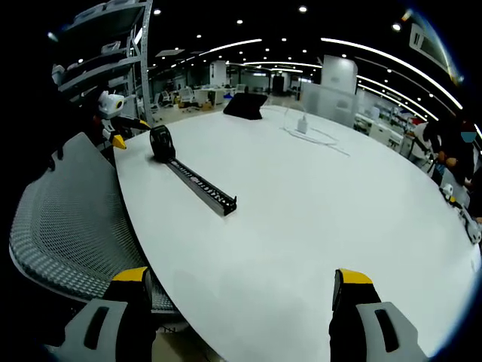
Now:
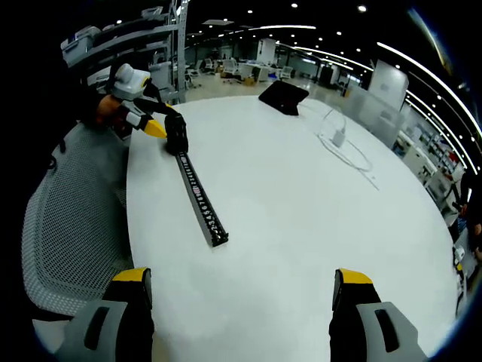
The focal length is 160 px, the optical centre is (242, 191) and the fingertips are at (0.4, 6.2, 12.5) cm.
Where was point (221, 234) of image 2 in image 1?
[229, 201]
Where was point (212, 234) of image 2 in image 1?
[222, 204]
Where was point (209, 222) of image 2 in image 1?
[215, 196]
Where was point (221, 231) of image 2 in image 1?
[228, 200]
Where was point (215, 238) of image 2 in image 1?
[225, 206]
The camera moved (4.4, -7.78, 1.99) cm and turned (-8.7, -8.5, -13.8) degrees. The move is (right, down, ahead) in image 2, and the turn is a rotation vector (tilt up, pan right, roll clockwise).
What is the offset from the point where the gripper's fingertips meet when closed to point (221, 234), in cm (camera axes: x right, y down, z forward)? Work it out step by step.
Match in image 1: (229, 201)
Lens distortion: small
With the camera's turn undone = (229, 201) rotated by (8.7, 8.5, 13.8) degrees = (254, 176)
Disparity in y = 176 - 234 = -58 px
Pixels from centre = 176 - 191 = -15 px
Depth = (focal length * move down - pixels from centre * move ahead) / disparity = (160 * (-7.78) - (-15) * 1.99) / (-58) = (-1244.8 - (-29.85)) / (-58) = -1214.95 / (-58) = 20.9 cm
Right of the camera ≈ -2.9 cm
Down from the camera ≈ 5.8 cm
Offset = (right, down, depth) - fingertips = (-2.9, 5.8, 20.9) - (0.4, 6.2, 12.5) = (-3.3, -0.4, 8.4) cm
Between the fingers? no
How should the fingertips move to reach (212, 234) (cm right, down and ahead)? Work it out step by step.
Match in image 1: (222, 204)
Lens distortion: small
With the camera's turn undone = (222, 204) rotated by (8.7, 8.5, 13.8) degrees = (246, 178)
Disparity in y = 178 - 234 = -56 px
Pixels from centre = 178 - 191 = -13 px
Depth = (focal length * move down - pixels from centre * move ahead) / disparity = (160 * (-7.78) - (-13) * 1.99) / (-56) = (-1244.8 - (-25.87)) / (-56) = -1218.93 / (-56) = 21.8 cm
Right of the camera ≈ -4.2 cm
Down from the camera ≈ 6.2 cm
Offset = (right, down, depth) - fingertips = (-4.2, 6.2, 21.8) - (0.4, 6.2, 12.5) = (-4.6, 0.0, 9.3) cm
Between the fingers? no
